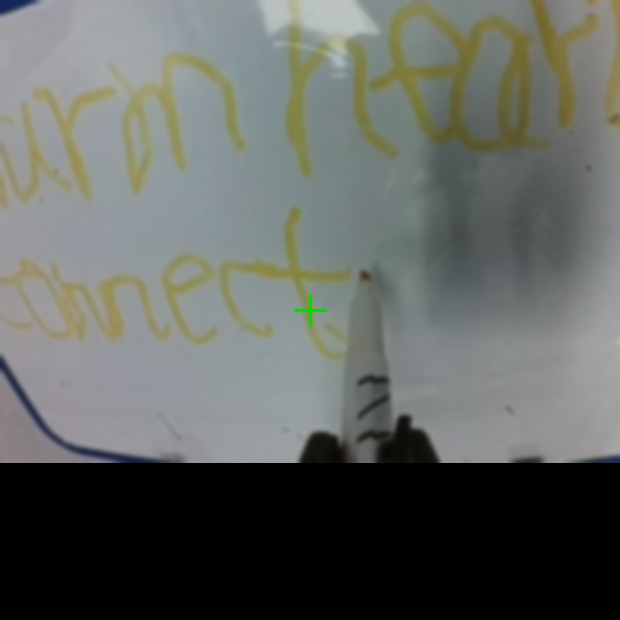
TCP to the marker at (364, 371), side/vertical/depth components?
Left: 0.2 cm / up: 0.4 cm / forward: 1.8 cm.
